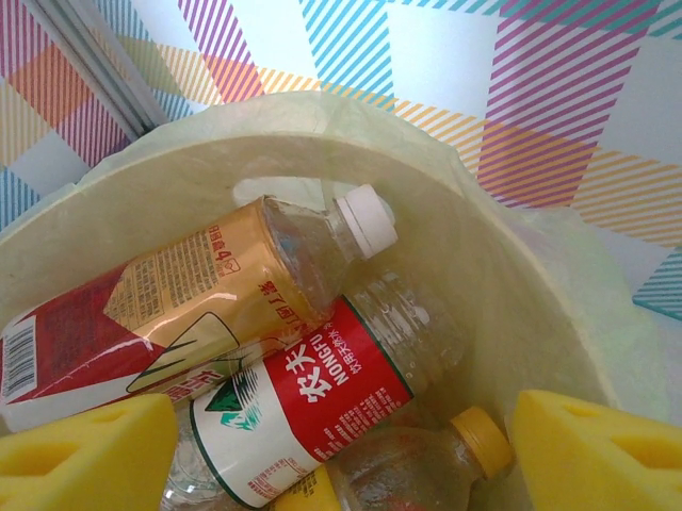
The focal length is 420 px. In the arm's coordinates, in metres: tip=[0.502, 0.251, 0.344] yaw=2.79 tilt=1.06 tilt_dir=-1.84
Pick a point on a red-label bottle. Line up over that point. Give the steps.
Red-label bottle: at (321, 393)
Where the gripper would land: (378, 475)
Offset right in the picture: about -0.022 m
Offset up in the picture: about 0.030 m
Picture right, in the arm's axes = (cos(yaw), sin(yaw)) = (cos(2.79), sin(2.79)) = (-0.939, 0.344)
Picture up, in the arm's axes = (-sin(yaw), cos(yaw)) = (-0.344, -0.939)
Move = offset right * picture right + offset up * picture up = -0.022 * (-0.939, 0.344) + 0.030 * (-0.344, -0.939) = (0.010, -0.036) m
Target = tip + move = (0.502, 0.251) + (0.010, -0.036) = (0.512, 0.215) m
Length of the move = sqrt(0.010^2 + (-0.036)^2) = 0.037 m
Lined up already (within 0.02 m)? 0.037 >= 0.02, so no
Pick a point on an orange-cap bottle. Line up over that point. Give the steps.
Orange-cap bottle: at (426, 463)
Where the gripper would land: (378, 475)
Offset right in the picture: about 0.022 m
Offset up in the picture: about 0.005 m
Picture right, in the arm's axes = (cos(yaw), sin(yaw)) = (cos(2.79), sin(2.79)) = (-0.939, 0.344)
Picture up, in the arm's axes = (-sin(yaw), cos(yaw)) = (-0.344, -0.939)
Move = offset right * picture right + offset up * picture up = 0.022 * (-0.939, 0.344) + 0.005 * (-0.344, -0.939) = (-0.022, 0.003) m
Target = tip + move = (0.502, 0.251) + (-0.022, 0.003) = (0.480, 0.254) m
Length of the move = sqrt((-0.022)^2 + 0.003^2) = 0.022 m
Lined up already (within 0.02 m)? 0.022 >= 0.02, so no
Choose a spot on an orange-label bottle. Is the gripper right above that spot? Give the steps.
Orange-label bottle: at (224, 287)
Where the gripper would land: (378, 475)
Offset right in the picture: about -0.051 m
Offset up in the picture: about 0.059 m
Picture right, in the arm's axes = (cos(yaw), sin(yaw)) = (cos(2.79), sin(2.79)) = (-0.939, 0.344)
Picture up, in the arm's axes = (-sin(yaw), cos(yaw)) = (-0.344, -0.939)
Move = offset right * picture right + offset up * picture up = -0.051 * (-0.939, 0.344) + 0.059 * (-0.344, -0.939) = (0.028, -0.073) m
Target = tip + move = (0.502, 0.251) + (0.028, -0.073) = (0.530, 0.178) m
Length of the move = sqrt(0.028^2 + (-0.073)^2) = 0.078 m
Lined up (within 0.02 m)? 0.078 >= 0.02, so no
